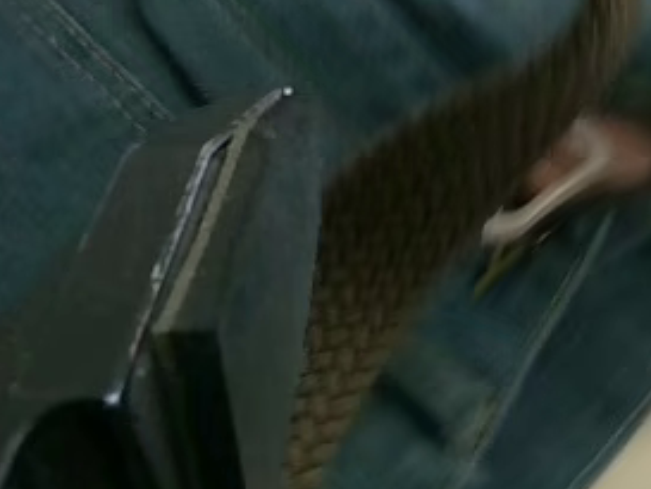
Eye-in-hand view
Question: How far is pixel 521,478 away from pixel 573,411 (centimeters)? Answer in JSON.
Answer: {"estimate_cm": 2.2}

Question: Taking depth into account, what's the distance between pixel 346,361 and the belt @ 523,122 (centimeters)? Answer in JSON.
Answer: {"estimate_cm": 7.1}

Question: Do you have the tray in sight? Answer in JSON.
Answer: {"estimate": false}

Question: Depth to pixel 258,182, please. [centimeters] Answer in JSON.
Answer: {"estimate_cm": 7.3}

